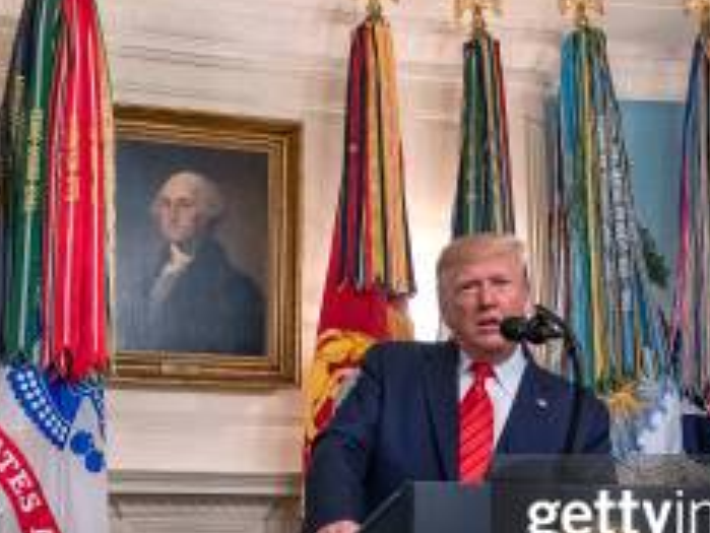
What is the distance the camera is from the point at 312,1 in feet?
16.5

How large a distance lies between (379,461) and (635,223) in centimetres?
260

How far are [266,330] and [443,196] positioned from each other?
2.81 ft

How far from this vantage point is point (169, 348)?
15.3ft

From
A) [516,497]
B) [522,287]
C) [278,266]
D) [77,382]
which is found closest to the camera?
[516,497]

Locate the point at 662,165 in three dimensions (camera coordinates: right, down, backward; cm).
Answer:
(122, -40, -555)

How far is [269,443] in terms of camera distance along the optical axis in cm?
467

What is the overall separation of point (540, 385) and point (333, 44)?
9.08 ft

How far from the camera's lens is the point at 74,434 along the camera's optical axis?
13.1ft

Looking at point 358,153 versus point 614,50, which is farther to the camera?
point 614,50

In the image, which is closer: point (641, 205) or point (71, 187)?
point (71, 187)

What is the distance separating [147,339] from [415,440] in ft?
7.53

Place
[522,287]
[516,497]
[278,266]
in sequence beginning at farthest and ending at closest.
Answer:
[278,266] → [522,287] → [516,497]

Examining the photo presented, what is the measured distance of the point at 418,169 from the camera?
5.12 meters

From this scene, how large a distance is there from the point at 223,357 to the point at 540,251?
1.23 m

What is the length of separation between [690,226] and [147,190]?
6.39 feet

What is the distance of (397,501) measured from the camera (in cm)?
179

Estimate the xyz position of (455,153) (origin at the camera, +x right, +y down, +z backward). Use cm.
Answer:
(37, -42, -519)

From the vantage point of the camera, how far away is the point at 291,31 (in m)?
5.01

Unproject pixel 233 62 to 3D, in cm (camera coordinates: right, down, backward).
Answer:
(-43, -72, -491)

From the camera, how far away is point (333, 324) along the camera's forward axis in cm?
455

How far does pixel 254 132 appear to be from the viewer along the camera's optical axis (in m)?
4.90

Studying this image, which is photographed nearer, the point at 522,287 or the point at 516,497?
the point at 516,497
